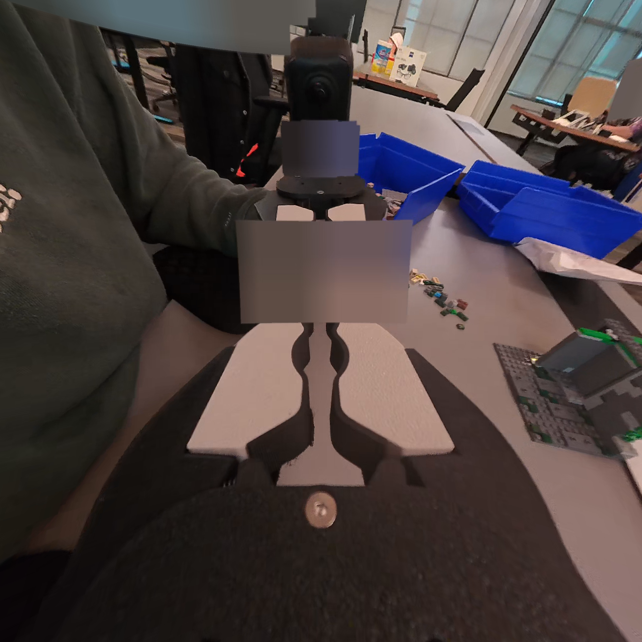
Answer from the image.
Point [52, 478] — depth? Maybe 158 mm.
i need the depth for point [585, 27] It's 5000 mm away.
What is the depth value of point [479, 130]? That's 1245 mm.
